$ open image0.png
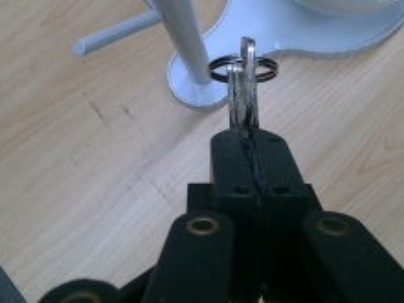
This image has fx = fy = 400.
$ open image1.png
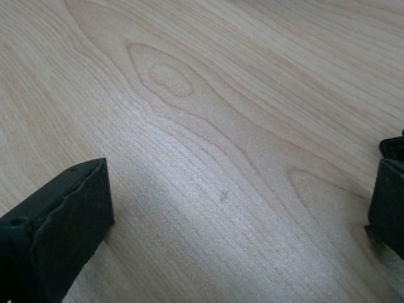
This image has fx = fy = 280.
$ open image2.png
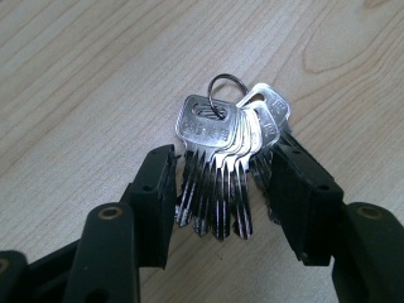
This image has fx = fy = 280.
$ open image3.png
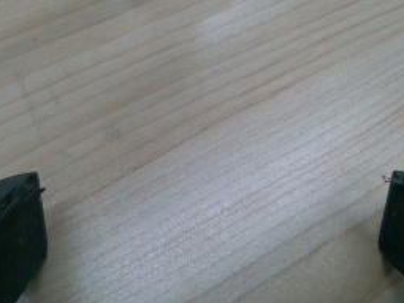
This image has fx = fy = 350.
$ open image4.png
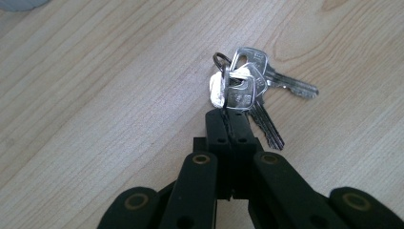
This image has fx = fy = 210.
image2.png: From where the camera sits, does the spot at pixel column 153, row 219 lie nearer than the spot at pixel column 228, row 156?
yes
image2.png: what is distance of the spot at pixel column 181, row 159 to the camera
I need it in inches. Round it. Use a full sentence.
The depth at the spot at pixel column 181, row 159 is 4 inches.
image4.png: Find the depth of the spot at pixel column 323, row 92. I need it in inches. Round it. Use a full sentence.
By my estimate, the spot at pixel column 323, row 92 is 5 inches from the camera.
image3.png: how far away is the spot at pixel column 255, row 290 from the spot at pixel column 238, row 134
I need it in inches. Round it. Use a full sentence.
The distance of the spot at pixel column 238, row 134 from the spot at pixel column 255, row 290 is about 2 inches.
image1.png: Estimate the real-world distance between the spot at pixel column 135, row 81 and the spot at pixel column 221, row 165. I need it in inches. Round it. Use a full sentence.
The spot at pixel column 135, row 81 and the spot at pixel column 221, row 165 are 2 inches apart.
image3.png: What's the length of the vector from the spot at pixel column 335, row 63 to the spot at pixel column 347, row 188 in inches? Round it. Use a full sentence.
The estimated distance from the spot at pixel column 347, row 188 to the spot at pixel column 335, row 63 is 2 inches.
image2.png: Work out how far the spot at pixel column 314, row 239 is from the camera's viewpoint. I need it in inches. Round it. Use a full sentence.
The depth of the spot at pixel column 314, row 239 is 3 inches.
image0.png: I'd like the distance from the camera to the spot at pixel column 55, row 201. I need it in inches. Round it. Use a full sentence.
The estimated depth of the spot at pixel column 55, row 201 from the camera is 14 inches.
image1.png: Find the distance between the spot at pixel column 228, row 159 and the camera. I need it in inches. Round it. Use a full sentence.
Relative to the camera, the spot at pixel column 228, row 159 sits at a depth of 4 inches.
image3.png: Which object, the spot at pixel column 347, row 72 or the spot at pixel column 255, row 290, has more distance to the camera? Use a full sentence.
Between the spot at pixel column 347, row 72 and the spot at pixel column 255, row 290, the greater distance from the camera belongs to the spot at pixel column 347, row 72.
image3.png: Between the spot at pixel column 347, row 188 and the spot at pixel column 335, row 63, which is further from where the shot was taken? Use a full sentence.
Of the spot at pixel column 335, row 63 and the spot at pixel column 347, row 188, the one farther from the camera is the spot at pixel column 335, row 63.
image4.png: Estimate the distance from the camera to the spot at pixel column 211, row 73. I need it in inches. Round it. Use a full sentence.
Relative to the camera, the spot at pixel column 211, row 73 sits at a depth of 5 inches.
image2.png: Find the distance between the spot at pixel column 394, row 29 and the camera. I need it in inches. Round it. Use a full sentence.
The camera is separated from the spot at pixel column 394, row 29 by 5 inches.
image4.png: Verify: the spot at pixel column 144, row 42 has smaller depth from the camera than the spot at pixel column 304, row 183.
no
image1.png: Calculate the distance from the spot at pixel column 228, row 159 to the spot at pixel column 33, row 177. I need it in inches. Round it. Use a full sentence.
Measured point to point, the spot at pixel column 228, row 159 and the spot at pixel column 33, row 177 are 3 inches apart.
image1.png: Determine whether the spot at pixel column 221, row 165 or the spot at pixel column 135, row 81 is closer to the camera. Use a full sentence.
Looking at the spot at pixel column 221, row 165 and the spot at pixel column 135, row 81, the camera sits closer to the spot at pixel column 221, row 165.
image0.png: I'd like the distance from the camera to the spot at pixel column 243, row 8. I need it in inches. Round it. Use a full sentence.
The spot at pixel column 243, row 8 lies at roughly 13 inches from the camera.
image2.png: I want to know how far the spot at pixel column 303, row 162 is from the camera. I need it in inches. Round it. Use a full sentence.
The distance between the camera and the spot at pixel column 303, row 162 comes out to 3 inches.
